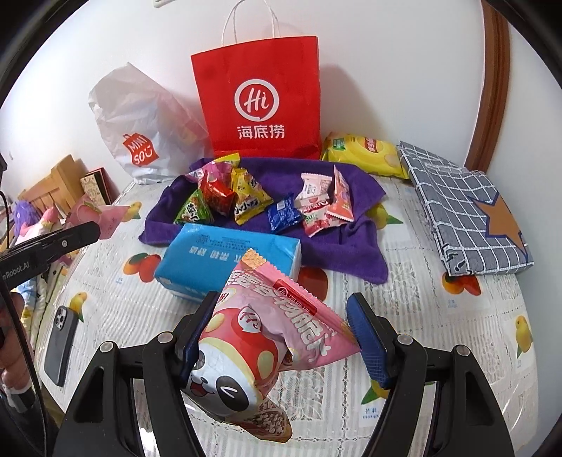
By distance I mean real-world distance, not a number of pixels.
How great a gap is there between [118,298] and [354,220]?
0.363 meters

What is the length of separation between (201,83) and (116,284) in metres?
0.382

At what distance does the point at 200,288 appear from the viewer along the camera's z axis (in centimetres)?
20.1

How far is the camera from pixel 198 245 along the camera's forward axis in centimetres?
22.9

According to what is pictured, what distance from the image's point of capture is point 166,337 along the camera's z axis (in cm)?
7.0

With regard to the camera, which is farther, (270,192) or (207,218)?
(270,192)

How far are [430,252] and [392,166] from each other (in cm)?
20.2

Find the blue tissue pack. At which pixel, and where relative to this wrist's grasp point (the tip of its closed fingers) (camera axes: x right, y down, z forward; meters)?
[228, 257], offset (-0.059, -0.018, 0.087)

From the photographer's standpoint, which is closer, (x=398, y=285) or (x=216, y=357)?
(x=216, y=357)

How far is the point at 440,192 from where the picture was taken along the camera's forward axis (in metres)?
0.326

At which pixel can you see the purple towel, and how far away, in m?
(267, 225), 0.321 m

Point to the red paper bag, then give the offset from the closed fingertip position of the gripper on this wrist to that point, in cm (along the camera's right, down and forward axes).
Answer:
[260,102], offset (-4.5, -27.7, 19.6)

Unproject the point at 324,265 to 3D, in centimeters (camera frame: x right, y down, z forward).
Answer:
(4.8, 3.3, 26.6)

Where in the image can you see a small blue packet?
[285, 213]

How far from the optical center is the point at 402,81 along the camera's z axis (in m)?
0.340

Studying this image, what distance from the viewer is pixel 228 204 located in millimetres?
313

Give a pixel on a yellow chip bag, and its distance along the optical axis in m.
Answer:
[365,155], 0.391 m

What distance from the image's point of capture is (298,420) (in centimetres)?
15.1

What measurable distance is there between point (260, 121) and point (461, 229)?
0.397 meters

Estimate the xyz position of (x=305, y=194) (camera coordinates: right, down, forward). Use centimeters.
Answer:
(3.3, -7.0, 34.1)

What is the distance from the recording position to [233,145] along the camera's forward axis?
405 mm

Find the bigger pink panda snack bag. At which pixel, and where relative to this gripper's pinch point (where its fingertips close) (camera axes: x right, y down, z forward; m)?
[256, 345], offset (-0.011, 0.001, -0.060)
